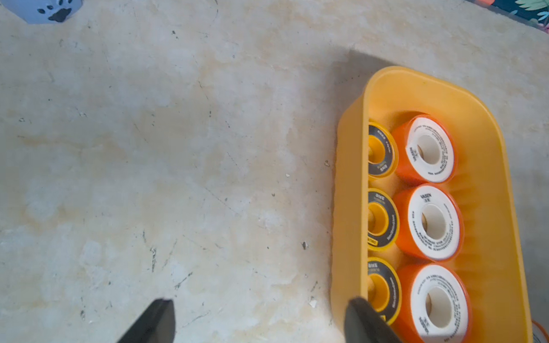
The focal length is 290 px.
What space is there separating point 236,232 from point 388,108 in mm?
207

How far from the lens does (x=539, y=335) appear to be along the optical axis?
31.7cm

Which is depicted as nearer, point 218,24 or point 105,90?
point 105,90

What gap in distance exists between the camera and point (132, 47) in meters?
0.251

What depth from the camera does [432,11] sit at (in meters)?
0.407

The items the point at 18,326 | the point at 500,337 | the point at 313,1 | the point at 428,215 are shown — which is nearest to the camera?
the point at 18,326

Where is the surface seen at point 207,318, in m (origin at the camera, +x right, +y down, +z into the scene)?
(-0.052, 0.107, 0.229)

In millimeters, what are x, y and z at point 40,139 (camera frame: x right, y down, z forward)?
(-181, -23, 214)

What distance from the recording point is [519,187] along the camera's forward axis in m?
0.384

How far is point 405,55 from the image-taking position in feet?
1.206

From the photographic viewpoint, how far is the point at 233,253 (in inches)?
9.66

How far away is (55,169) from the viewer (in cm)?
21.4

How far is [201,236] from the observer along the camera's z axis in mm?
240

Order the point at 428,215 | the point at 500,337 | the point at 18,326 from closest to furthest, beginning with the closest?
the point at 18,326
the point at 500,337
the point at 428,215

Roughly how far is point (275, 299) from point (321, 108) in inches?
7.16

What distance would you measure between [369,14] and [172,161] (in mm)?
304

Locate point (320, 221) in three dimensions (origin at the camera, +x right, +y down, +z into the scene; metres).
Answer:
(0.043, 0.044, 0.279)

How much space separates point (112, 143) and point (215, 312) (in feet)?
0.503

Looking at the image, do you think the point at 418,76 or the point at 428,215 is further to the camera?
the point at 428,215

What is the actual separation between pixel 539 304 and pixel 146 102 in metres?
0.477

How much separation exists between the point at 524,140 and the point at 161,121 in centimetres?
47.9

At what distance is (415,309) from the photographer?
0.261 meters

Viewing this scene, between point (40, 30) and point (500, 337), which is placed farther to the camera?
point (500, 337)
